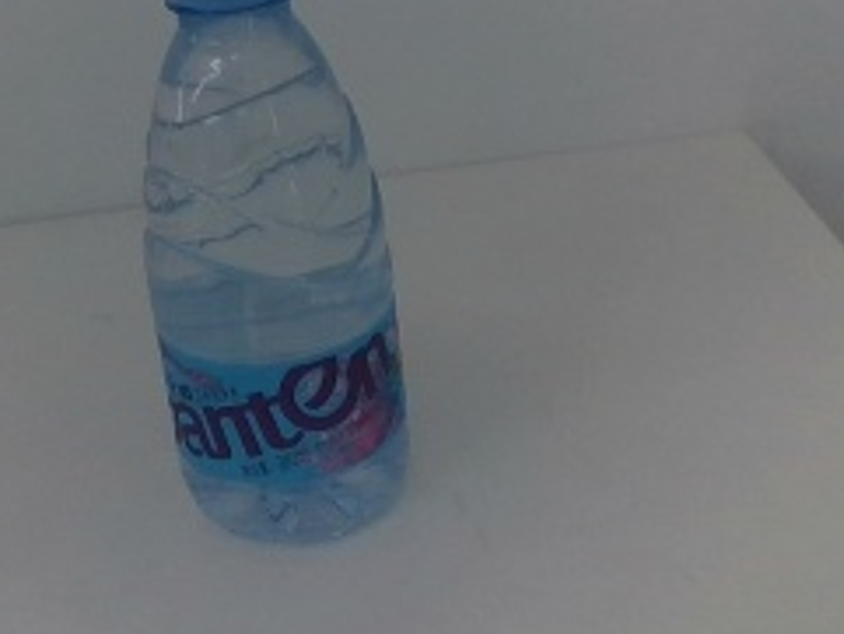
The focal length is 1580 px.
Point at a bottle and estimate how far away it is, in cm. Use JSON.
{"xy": [264, 239], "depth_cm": 39.4}
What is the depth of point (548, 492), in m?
0.447
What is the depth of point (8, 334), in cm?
56.8
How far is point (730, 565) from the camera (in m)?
0.412
